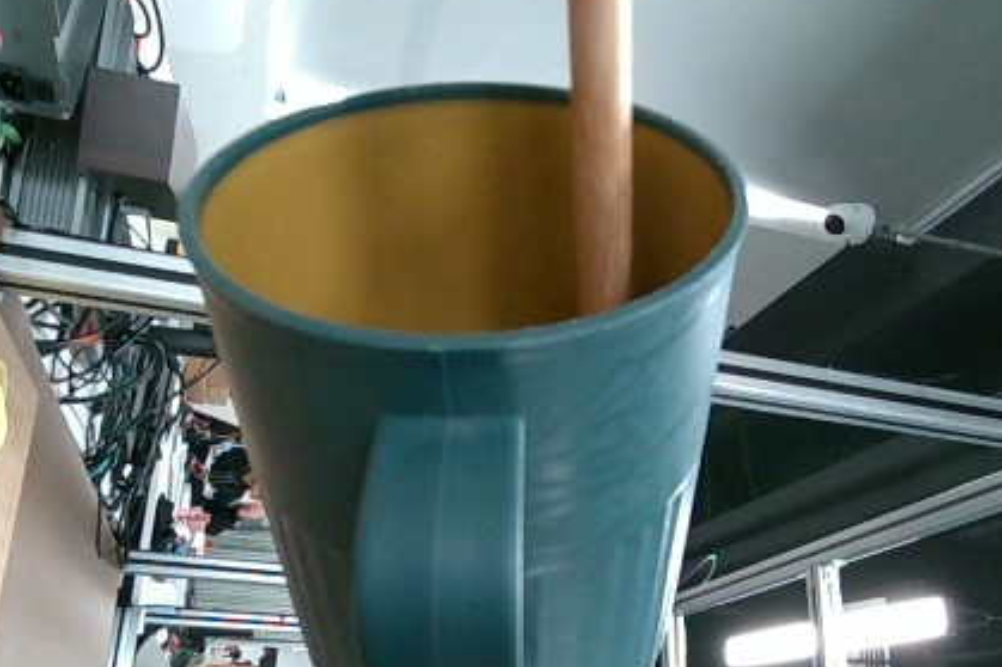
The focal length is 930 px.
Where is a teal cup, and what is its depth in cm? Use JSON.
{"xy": [474, 450], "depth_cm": 10.1}
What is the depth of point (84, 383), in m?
1.082
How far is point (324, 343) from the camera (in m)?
0.099
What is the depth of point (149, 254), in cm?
72.8
